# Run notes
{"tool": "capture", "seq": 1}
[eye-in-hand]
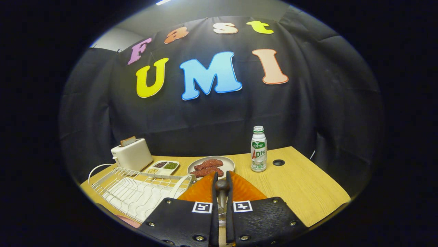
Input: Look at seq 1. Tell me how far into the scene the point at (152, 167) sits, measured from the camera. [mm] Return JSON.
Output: {"estimate_mm": 470}
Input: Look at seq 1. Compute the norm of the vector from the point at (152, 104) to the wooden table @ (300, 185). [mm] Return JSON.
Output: {"estimate_mm": 874}
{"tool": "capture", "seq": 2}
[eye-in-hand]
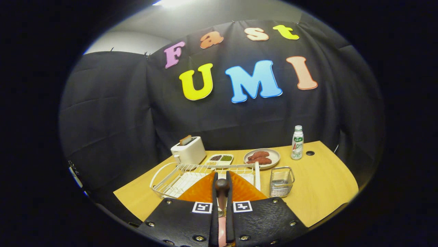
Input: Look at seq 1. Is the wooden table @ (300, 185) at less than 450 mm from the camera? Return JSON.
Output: {"estimate": true}
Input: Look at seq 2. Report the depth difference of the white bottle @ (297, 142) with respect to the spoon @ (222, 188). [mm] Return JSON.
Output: {"estimate_mm": 362}
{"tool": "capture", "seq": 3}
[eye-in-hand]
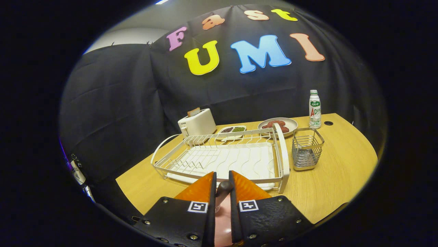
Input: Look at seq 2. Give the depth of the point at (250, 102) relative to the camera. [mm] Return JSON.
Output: {"estimate_mm": 703}
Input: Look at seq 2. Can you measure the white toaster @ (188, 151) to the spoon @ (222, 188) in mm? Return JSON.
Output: {"estimate_mm": 528}
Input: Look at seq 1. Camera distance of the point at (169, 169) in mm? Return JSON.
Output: {"estimate_mm": 454}
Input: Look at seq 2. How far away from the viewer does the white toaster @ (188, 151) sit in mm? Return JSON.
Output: {"estimate_mm": 582}
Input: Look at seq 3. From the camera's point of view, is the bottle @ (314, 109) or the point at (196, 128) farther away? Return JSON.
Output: {"estimate": "point at (196, 128)"}
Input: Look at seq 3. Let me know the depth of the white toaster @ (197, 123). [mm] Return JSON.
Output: {"estimate_mm": 557}
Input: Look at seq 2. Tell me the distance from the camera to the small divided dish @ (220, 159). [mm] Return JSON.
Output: {"estimate_mm": 663}
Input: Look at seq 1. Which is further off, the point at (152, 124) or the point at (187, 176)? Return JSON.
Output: {"estimate": "point at (152, 124)"}
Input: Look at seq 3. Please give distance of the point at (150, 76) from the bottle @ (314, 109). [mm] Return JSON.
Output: {"estimate_mm": 1297}
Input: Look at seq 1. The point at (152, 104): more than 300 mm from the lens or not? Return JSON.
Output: {"estimate": true}
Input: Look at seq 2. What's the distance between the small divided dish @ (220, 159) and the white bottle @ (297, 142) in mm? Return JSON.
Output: {"estimate_mm": 452}
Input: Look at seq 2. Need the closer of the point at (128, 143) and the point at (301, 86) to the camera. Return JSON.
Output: {"estimate": "point at (301, 86)"}
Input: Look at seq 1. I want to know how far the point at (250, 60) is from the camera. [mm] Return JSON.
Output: {"estimate_mm": 518}
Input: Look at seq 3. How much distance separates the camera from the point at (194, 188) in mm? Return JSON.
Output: {"estimate_mm": 95}
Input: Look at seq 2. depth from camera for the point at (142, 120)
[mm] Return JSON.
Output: {"estimate_mm": 855}
